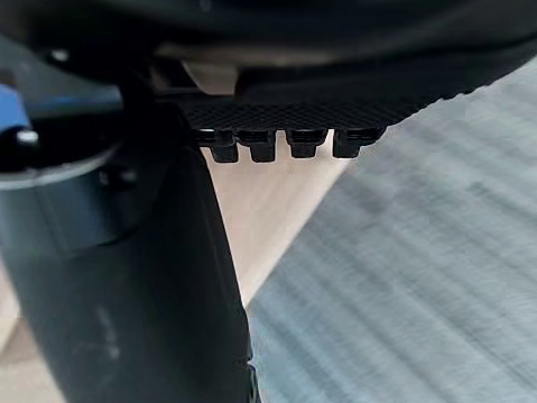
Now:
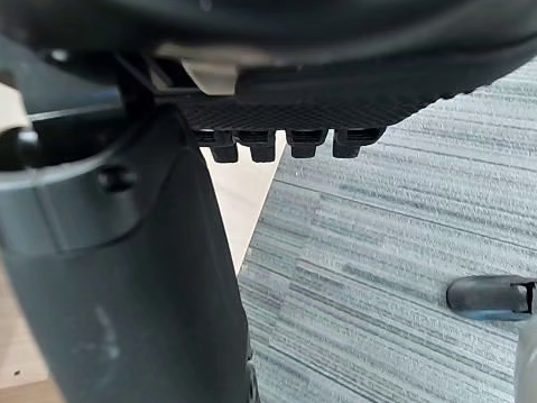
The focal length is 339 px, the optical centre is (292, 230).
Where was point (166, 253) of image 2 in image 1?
on the gripper
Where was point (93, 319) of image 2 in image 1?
on the gripper
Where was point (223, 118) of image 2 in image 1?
on the gripper
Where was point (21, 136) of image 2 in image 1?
on the gripper
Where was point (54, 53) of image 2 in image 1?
on the gripper
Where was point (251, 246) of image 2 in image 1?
hidden
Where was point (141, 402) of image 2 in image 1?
on the gripper
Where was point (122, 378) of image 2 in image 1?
on the gripper
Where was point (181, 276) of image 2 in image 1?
on the gripper
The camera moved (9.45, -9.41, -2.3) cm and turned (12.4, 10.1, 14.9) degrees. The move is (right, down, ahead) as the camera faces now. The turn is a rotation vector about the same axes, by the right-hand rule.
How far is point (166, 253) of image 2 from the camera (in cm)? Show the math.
In image 1: it moves with the camera, so can't triangulate
Depth ~ 6.0 cm
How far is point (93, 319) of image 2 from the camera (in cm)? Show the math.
In image 1: it moves with the camera, so can't triangulate
Depth ~ 5.6 cm
